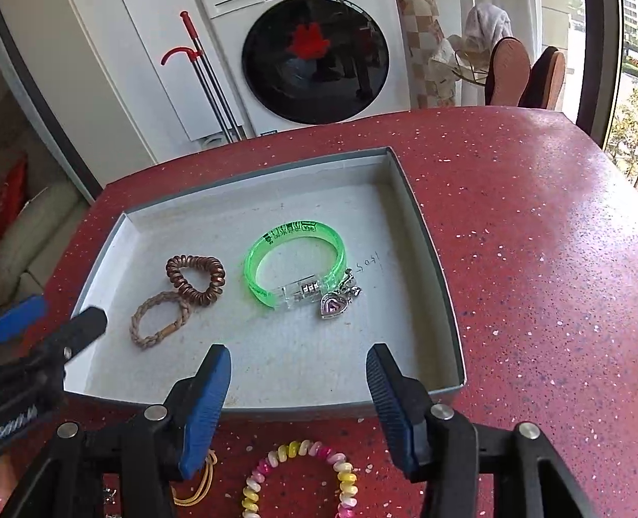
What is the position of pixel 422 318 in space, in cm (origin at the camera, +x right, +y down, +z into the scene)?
(6.5, 3.7, 18.7)

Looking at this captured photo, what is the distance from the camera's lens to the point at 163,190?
387mm

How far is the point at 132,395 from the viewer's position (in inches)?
7.53

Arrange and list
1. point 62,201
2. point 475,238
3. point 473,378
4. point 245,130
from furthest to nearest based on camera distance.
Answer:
point 245,130
point 62,201
point 475,238
point 473,378

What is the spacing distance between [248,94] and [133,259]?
93.5 cm

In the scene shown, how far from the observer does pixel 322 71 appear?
94.5 cm

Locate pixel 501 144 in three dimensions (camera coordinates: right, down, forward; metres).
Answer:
(0.211, -0.132, 0.300)

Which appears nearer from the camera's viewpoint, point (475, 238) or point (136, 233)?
point (475, 238)

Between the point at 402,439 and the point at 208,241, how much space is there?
256mm

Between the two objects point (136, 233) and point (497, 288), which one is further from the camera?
point (136, 233)

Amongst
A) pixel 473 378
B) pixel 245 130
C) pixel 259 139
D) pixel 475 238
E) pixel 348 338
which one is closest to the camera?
pixel 473 378

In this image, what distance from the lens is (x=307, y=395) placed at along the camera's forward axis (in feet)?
0.568

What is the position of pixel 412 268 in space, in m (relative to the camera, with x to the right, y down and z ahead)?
(0.066, 0.006, 0.213)

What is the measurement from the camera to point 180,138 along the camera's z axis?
3.546 ft

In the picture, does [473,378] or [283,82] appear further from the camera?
[283,82]

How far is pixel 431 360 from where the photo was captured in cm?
16.9

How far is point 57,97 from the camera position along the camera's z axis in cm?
62.1

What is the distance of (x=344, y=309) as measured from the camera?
0.202m

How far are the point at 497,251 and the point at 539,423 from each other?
0.428ft

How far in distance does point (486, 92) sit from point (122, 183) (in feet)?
2.799

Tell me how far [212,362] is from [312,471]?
0.101 meters

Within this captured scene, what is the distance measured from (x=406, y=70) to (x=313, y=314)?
3.638 feet

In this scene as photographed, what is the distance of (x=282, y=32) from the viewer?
0.830 meters
